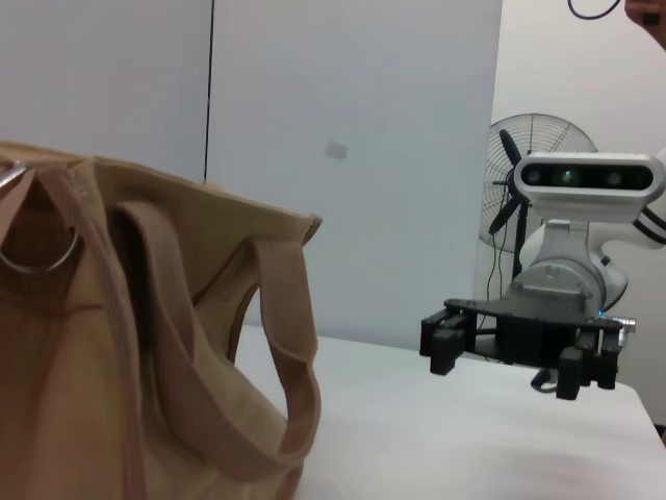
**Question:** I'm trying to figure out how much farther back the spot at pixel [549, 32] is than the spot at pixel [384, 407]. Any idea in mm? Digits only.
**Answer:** 1289

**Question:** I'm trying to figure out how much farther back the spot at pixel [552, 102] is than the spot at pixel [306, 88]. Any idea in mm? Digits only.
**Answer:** 1064

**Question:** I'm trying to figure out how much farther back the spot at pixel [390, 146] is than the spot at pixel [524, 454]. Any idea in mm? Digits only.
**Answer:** 339

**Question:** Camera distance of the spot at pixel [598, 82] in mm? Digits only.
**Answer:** 1926

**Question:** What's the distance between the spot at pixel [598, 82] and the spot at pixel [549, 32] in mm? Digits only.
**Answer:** 211

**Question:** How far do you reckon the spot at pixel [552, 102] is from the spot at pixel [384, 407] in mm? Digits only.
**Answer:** 1586

